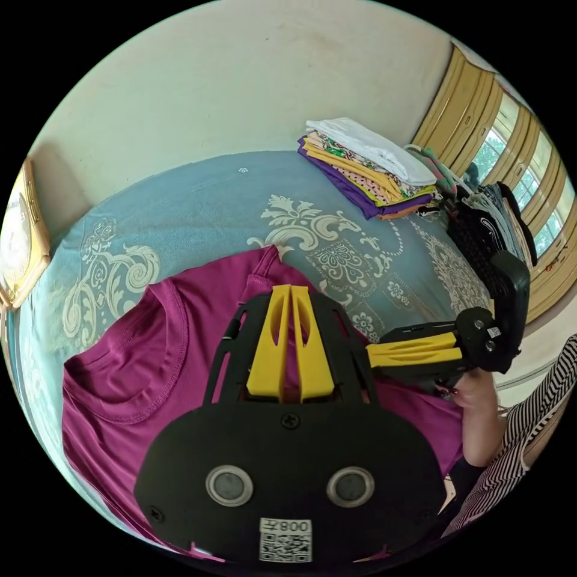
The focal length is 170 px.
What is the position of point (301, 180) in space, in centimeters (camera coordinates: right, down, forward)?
(2.6, -32.1, 41.3)

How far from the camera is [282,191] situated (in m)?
0.366

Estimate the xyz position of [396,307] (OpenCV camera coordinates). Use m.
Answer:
(0.201, 0.026, 0.289)

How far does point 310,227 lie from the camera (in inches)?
12.96

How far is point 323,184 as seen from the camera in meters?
0.427

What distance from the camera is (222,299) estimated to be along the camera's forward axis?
0.216 meters

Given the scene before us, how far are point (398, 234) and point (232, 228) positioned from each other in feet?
1.423

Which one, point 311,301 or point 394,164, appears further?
point 394,164

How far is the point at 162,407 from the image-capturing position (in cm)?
14.1

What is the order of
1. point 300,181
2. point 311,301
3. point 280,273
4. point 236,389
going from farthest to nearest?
point 300,181, point 280,273, point 311,301, point 236,389

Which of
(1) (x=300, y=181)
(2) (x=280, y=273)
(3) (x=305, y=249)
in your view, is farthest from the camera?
(1) (x=300, y=181)

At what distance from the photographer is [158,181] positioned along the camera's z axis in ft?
1.035

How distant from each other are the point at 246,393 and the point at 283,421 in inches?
0.89

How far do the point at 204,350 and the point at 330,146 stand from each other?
570 millimetres

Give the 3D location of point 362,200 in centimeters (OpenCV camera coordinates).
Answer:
(19.0, -25.4, 39.4)

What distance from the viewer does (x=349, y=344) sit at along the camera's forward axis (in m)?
0.079

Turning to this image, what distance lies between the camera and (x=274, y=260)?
9.75 inches

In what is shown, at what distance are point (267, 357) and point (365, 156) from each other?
0.508 metres

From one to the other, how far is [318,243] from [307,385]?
291mm

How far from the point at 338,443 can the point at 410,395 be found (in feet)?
0.901

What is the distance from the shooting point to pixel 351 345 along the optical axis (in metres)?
0.079

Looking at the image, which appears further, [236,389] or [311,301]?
[311,301]
